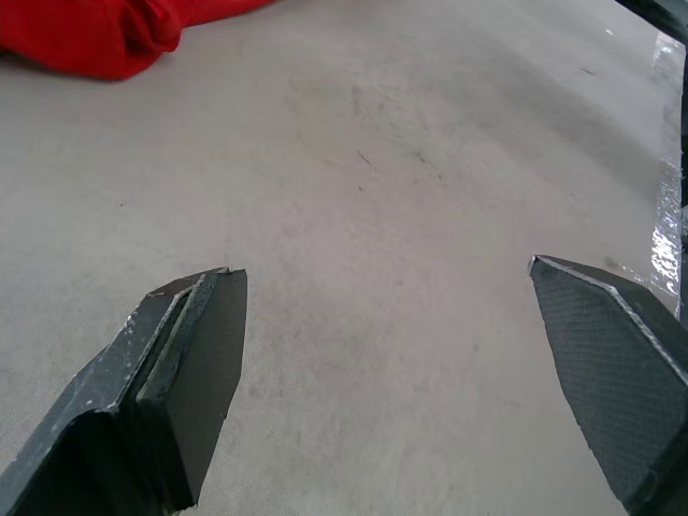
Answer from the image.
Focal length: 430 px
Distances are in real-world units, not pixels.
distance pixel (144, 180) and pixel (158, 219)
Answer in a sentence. Measured point to point, pixel (144, 180) and pixel (158, 219) are 2.0cm apart.
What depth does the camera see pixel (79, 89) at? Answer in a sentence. The picture puts pixel (79, 89) at a depth of 17.6cm.
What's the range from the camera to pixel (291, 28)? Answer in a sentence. Pixel (291, 28) sits 26.5cm from the camera.
